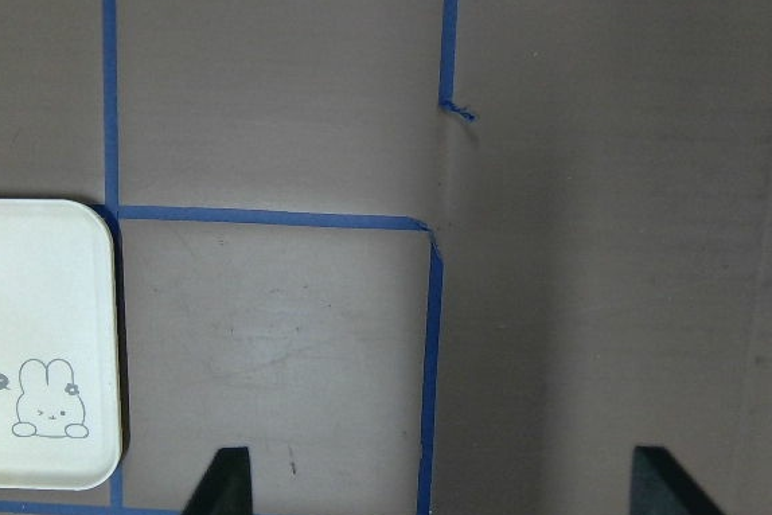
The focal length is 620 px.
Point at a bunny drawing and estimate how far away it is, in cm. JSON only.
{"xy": [50, 408], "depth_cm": 47.7}
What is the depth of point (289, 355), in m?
0.47
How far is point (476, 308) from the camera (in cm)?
46.4
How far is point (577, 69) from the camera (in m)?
0.44
